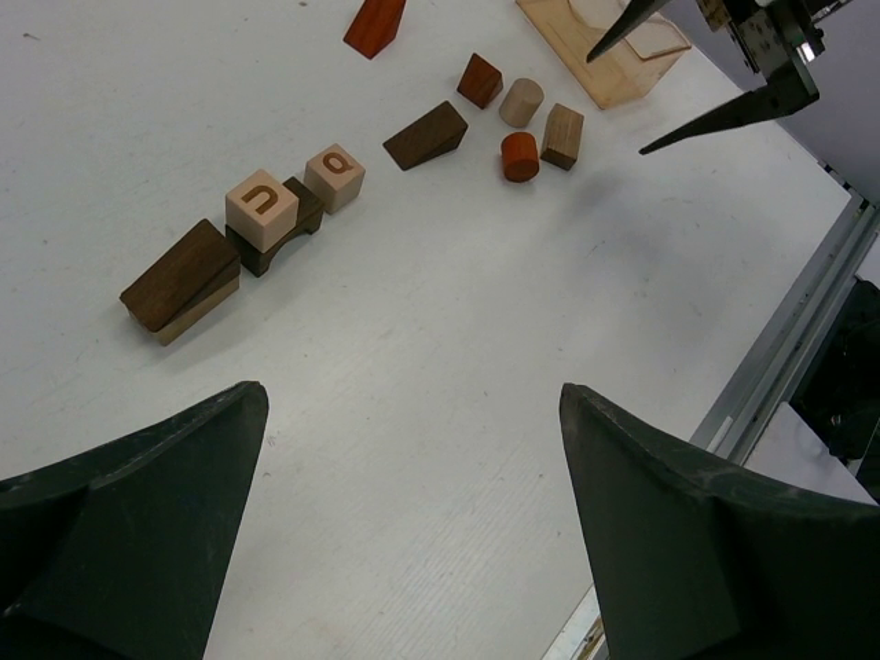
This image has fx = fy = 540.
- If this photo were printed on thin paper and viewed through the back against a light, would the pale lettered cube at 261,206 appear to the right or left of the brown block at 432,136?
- Right
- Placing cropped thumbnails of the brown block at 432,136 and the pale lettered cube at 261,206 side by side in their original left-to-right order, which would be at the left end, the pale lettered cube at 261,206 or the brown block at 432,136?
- The pale lettered cube
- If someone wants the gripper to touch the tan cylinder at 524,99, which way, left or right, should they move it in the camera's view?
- Right
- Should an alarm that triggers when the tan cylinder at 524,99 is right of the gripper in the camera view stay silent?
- No
